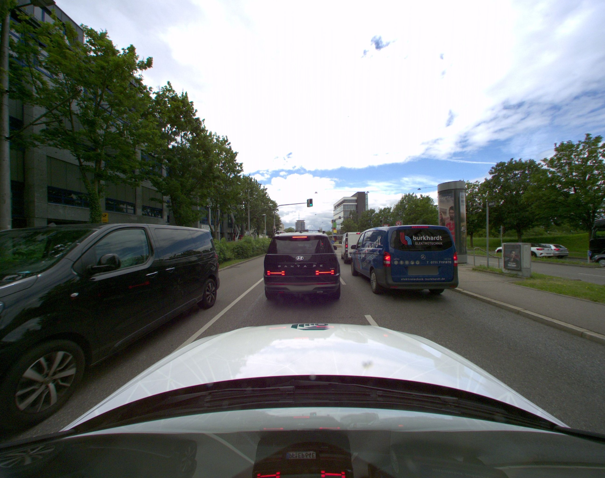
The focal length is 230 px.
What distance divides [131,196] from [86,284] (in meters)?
22.2

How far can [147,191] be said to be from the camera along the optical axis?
862 inches

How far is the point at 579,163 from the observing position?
21.1 m

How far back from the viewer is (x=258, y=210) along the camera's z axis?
44609 millimetres

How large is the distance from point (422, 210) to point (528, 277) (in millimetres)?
38371

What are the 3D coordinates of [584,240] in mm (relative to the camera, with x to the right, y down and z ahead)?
(34777, 377, 28364)

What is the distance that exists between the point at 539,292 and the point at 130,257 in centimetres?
876

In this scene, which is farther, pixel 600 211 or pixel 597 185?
pixel 600 211

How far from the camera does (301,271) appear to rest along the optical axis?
5009mm

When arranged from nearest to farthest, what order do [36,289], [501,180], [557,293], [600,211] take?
[36,289]
[557,293]
[600,211]
[501,180]

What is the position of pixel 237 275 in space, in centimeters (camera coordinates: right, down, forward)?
(-316, 170, 1034)

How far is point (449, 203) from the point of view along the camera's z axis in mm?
13411

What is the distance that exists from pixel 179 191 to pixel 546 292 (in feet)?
66.0

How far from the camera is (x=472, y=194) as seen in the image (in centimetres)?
3247

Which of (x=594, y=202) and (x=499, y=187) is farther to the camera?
(x=499, y=187)

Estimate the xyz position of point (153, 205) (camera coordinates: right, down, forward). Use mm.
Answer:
(-15428, -3224, 22829)

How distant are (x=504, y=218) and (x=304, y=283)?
136 ft

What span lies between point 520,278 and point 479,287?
2447mm

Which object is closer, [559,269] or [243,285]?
[243,285]

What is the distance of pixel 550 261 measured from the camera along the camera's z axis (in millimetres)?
17851

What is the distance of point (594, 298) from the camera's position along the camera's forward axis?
5.04 meters

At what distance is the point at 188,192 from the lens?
2165cm

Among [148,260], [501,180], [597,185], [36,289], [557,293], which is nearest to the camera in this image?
[36,289]
